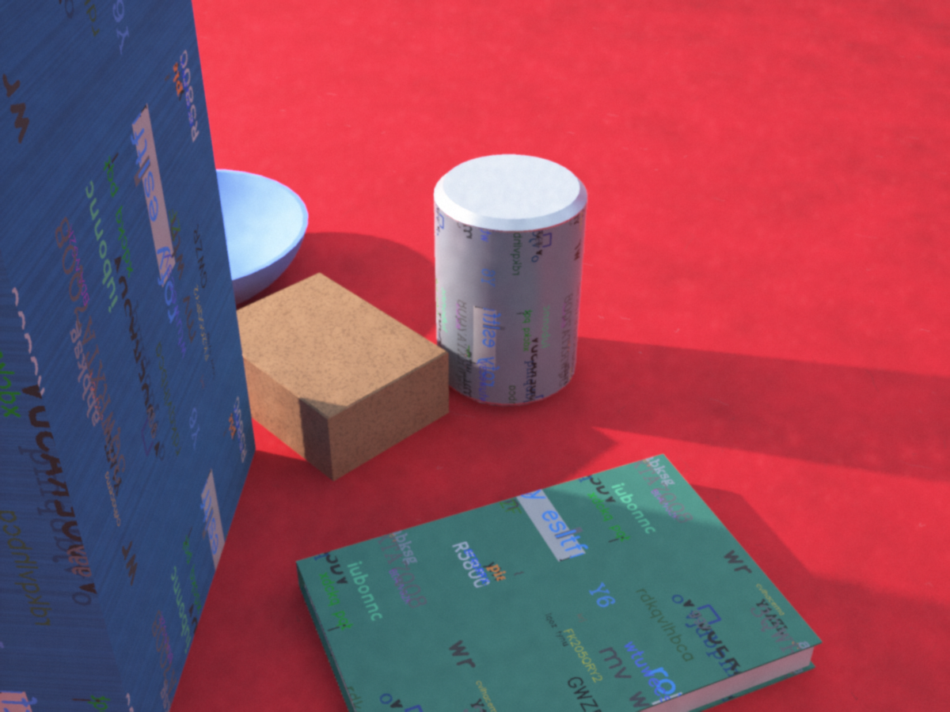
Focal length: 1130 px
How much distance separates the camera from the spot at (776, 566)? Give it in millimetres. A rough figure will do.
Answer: 494 mm.
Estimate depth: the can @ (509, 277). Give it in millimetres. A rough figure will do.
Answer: 532 mm.
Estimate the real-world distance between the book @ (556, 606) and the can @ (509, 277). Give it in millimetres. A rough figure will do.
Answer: 159 mm.
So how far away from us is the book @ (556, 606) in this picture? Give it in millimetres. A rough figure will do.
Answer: 454 mm.
